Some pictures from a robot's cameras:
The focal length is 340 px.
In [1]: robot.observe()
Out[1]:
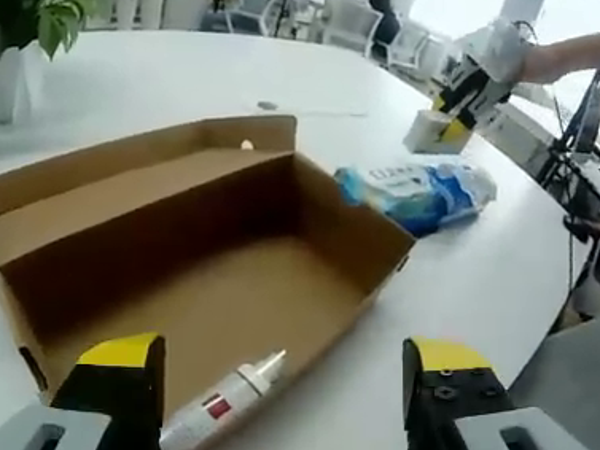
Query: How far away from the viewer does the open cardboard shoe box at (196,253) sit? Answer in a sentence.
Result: The distance between the camera and the open cardboard shoe box at (196,253) comes out to 31.3 centimeters.
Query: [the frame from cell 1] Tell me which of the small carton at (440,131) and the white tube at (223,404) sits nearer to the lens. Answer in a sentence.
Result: Of the two, the small carton at (440,131) and the white tube at (223,404), the one nearest the camera is the white tube.
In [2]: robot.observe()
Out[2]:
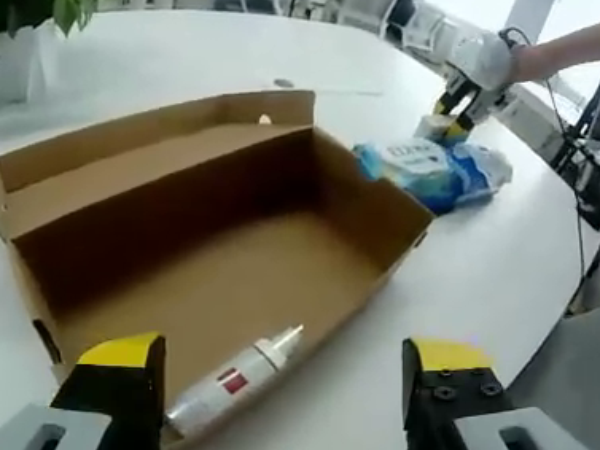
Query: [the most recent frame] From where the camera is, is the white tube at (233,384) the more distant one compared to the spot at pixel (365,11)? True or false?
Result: False.
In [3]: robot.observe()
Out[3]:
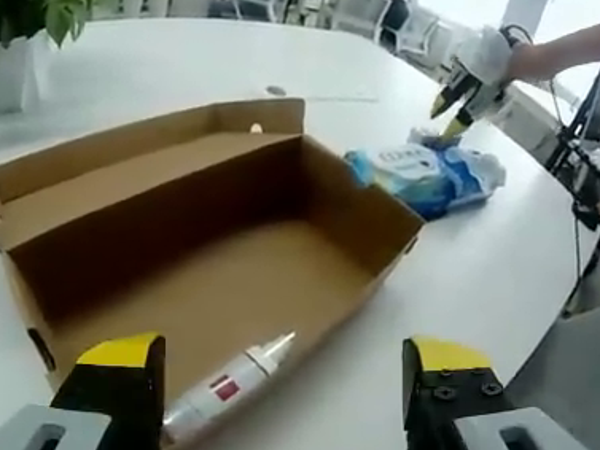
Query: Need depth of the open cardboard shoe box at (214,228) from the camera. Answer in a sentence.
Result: Judging by eye, the open cardboard shoe box at (214,228) is 31.9 centimeters from the camera.
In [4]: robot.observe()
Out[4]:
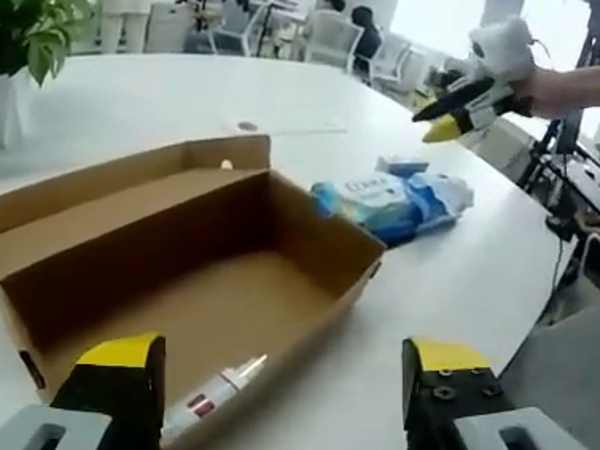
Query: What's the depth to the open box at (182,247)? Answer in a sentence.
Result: From the lens, the open box at (182,247) is about 31.1 centimeters away.
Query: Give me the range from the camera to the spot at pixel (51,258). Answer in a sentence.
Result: The depth of the spot at pixel (51,258) is 19.3 centimeters.
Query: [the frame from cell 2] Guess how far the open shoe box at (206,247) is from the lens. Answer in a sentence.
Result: The distance between the camera and the open shoe box at (206,247) comes out to 30.2 centimeters.
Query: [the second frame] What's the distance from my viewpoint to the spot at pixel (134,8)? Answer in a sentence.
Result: The scene depth at the spot at pixel (134,8) is 209.6 centimeters.
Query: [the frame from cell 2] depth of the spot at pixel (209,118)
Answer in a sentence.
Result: Seen from the camera, the spot at pixel (209,118) lies at a depth of 41.4 centimeters.
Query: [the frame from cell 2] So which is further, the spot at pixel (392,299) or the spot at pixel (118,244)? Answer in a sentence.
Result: Of the spot at pixel (392,299) and the spot at pixel (118,244), the one sitting further away is the spot at pixel (392,299).
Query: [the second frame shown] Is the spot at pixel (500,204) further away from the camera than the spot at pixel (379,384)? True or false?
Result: True.
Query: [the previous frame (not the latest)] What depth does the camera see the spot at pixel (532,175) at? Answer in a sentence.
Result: The estimated depth of the spot at pixel (532,175) from the camera is 70.3 centimeters.
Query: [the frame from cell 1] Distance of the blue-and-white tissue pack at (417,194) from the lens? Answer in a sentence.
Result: From the lens, the blue-and-white tissue pack at (417,194) is about 39.6 centimeters away.
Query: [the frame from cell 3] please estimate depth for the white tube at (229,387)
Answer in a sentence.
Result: Judging by eye, the white tube at (229,387) is 20.4 centimeters from the camera.
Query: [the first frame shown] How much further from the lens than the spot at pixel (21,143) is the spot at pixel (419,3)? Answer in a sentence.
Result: The front-to-back separation from the spot at pixel (21,143) back to the spot at pixel (419,3) is 452.5 centimeters.
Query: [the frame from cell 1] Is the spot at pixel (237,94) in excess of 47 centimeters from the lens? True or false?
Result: True.
